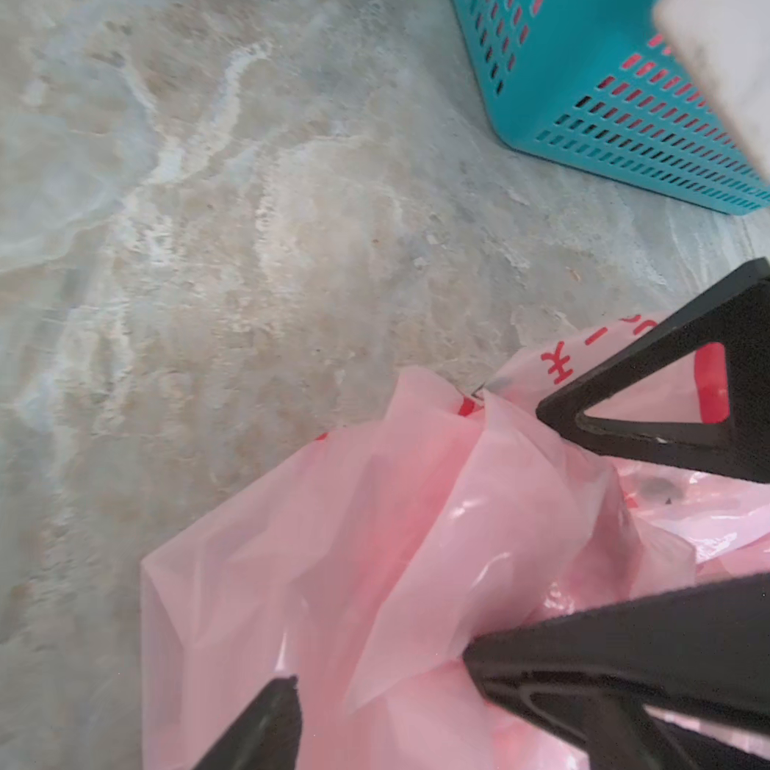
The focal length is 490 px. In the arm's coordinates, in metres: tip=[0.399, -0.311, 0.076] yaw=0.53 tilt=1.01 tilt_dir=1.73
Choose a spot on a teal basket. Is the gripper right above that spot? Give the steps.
Teal basket: pixel (594, 101)
Going straight down, the gripper lands at: (342, 675)
Gap right in the picture: about 0.083 m
Gap up in the picture: about 0.227 m
Picture right, in the arm's axes = (cos(yaw), sin(yaw)) = (cos(0.53), sin(0.53)) = (0.863, 0.506)
Picture up, in the arm's axes = (-sin(yaw), cos(yaw)) = (-0.506, 0.863)
Move = gap right * picture right + gap up * picture up = 0.083 * (0.863, 0.506) + 0.227 * (-0.506, 0.863) = (-0.043, 0.238) m
Target = tip + move = (0.399, -0.311) + (-0.043, 0.238) = (0.356, -0.073) m
Length of the move = sqrt((-0.043)^2 + 0.238^2) = 0.242 m
Lined up (within 0.02 m)? 0.242 >= 0.02, so no
